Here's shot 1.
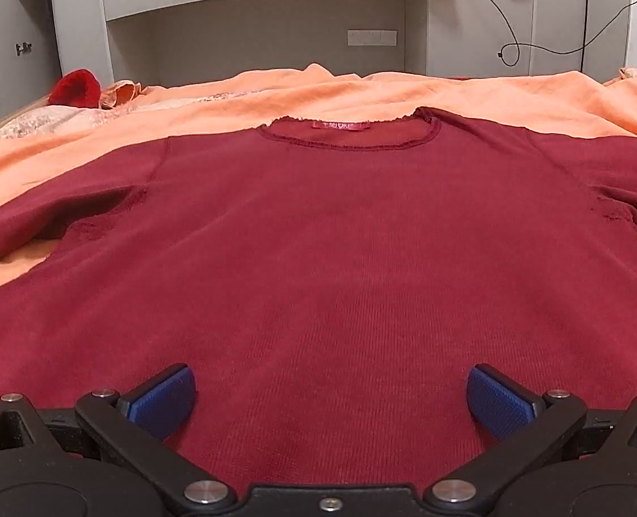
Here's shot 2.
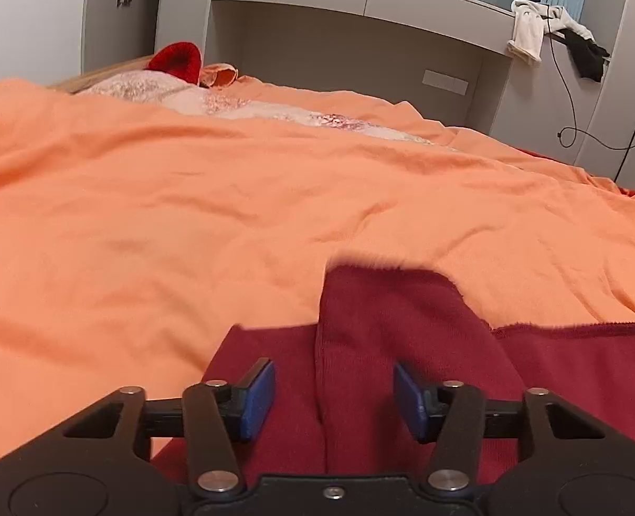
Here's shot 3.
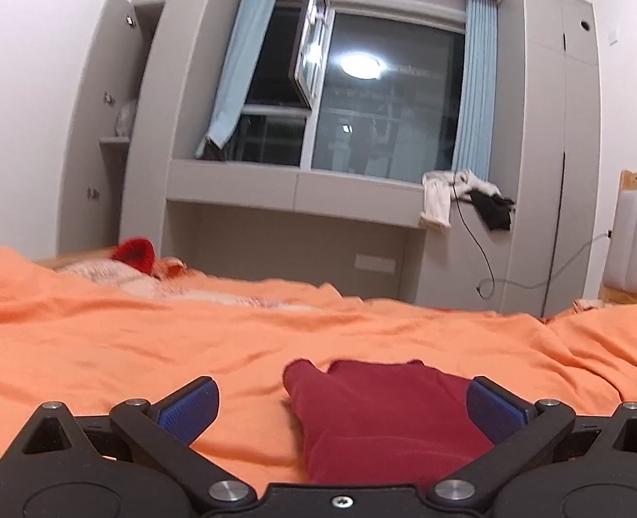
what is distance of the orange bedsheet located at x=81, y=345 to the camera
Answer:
43.1 centimetres.
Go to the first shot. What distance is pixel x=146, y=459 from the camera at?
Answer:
7.2 centimetres.
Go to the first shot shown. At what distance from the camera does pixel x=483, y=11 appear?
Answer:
141.2 centimetres.
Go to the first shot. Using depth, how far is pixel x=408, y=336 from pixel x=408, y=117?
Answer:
32.7 centimetres.
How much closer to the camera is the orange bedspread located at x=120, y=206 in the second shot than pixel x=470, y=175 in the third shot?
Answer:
168.6 centimetres.
